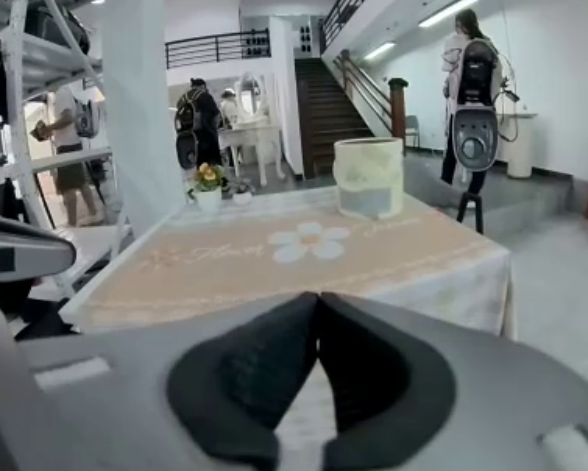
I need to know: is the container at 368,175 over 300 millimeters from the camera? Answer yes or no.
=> Yes.
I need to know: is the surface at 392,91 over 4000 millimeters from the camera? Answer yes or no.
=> No.
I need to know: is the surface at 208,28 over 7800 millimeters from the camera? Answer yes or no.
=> No.
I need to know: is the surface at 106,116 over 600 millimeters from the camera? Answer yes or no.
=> Yes.
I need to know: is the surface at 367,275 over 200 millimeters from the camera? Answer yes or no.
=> Yes.
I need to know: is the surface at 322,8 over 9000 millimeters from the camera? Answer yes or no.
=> No.
